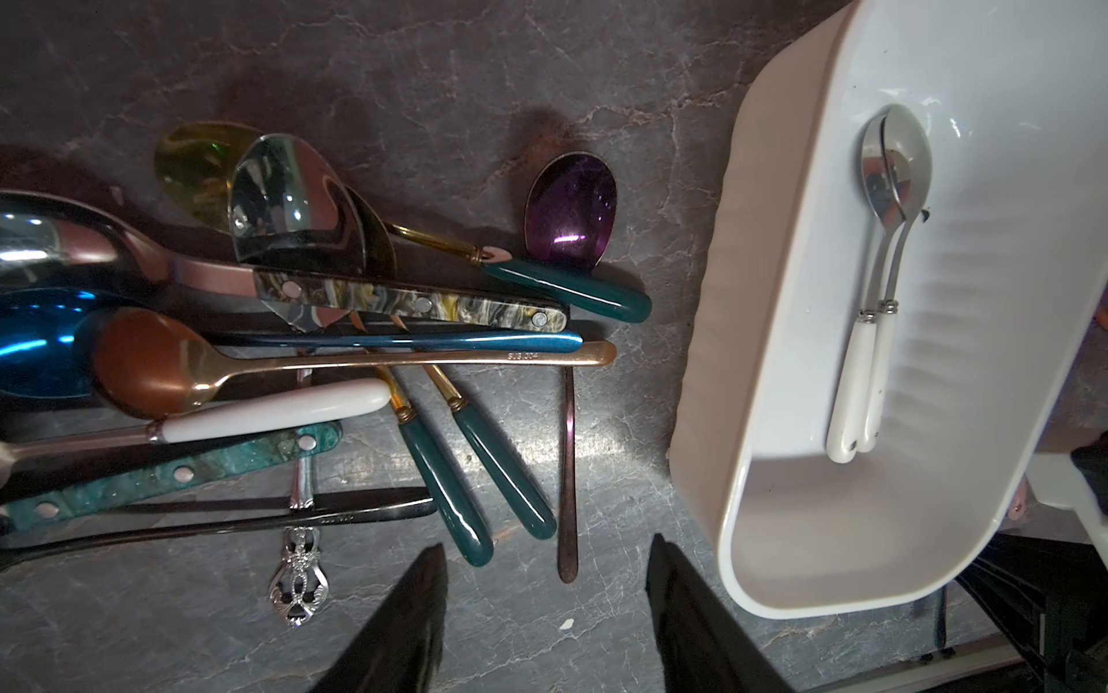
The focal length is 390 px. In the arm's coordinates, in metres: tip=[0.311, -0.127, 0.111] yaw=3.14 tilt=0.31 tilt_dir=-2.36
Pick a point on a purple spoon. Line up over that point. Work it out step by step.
Purple spoon: at (571, 200)
Where the gripper would land: (505, 402)
Error right in the image: about 0.025 m
Error up in the image: about 0.085 m
Image right, in the arm's axes = (cos(yaw), sin(yaw)) = (cos(3.14), sin(3.14)) = (-1.000, 0.002)
Image up, in the arm's axes = (-sin(yaw), cos(yaw)) = (-0.002, -1.000)
Move = error right * image right + error up * image up = 0.025 * (-1.000, 0.002) + 0.085 * (-0.002, -1.000) = (-0.025, -0.085) m
New position = tip + move = (0.311, -0.127) + (-0.025, -0.085) = (0.286, -0.212) m
Distance to move = sqrt((-0.025)^2 + (-0.085)^2) = 0.089 m
Lined up before moving (within 0.02 m)? 0.089 >= 0.02, so no
